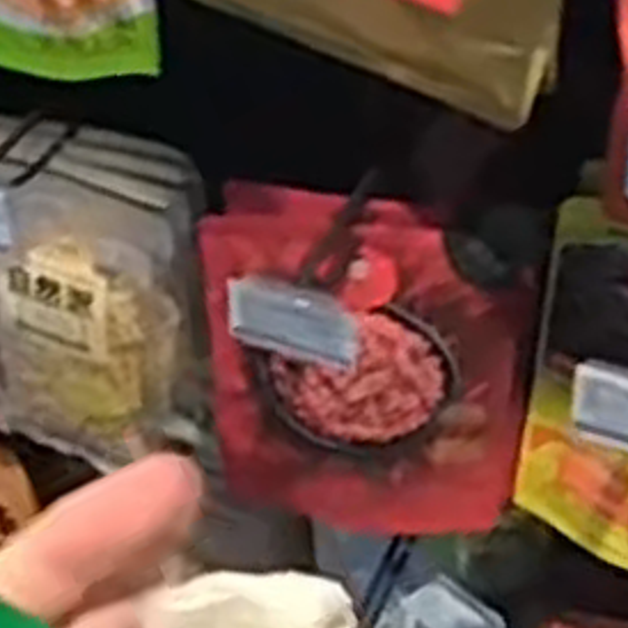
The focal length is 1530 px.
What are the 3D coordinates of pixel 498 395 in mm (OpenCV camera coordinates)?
(103, 45, 865)

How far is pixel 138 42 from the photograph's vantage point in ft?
2.581

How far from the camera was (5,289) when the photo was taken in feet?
2.991

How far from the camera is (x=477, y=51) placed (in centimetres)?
67.3

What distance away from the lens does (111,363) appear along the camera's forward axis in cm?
91.0

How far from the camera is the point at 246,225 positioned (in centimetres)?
81.7

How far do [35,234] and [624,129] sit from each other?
0.378 metres

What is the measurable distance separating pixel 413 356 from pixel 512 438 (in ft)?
0.332

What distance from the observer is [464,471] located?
0.901 meters

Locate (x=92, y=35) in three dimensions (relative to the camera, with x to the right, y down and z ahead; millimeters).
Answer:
(-116, -146, 789)

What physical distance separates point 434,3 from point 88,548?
1.417 feet

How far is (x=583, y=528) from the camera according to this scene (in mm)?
923

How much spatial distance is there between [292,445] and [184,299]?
11.2 centimetres

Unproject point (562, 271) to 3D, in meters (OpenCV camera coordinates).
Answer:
(0.133, -0.023, 0.825)

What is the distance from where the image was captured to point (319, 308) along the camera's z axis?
715 millimetres

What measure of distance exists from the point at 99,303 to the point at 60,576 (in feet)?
2.002

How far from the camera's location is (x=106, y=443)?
0.965 meters
